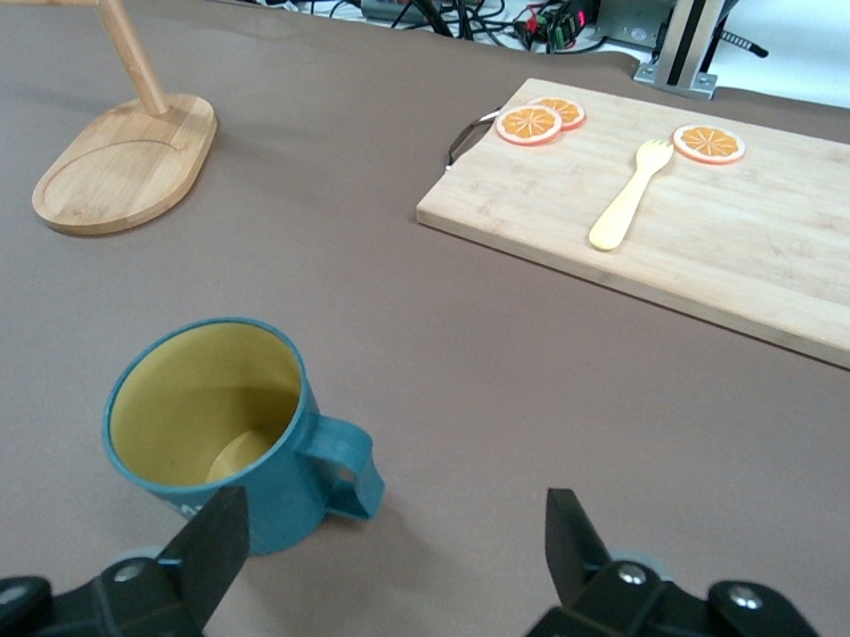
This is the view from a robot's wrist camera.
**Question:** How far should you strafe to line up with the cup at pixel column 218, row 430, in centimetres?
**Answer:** 10.7 cm left to line up with the cup at pixel column 218, row 430.

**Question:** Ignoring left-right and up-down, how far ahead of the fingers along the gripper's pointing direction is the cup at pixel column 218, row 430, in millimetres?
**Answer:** Approximately 121 mm.

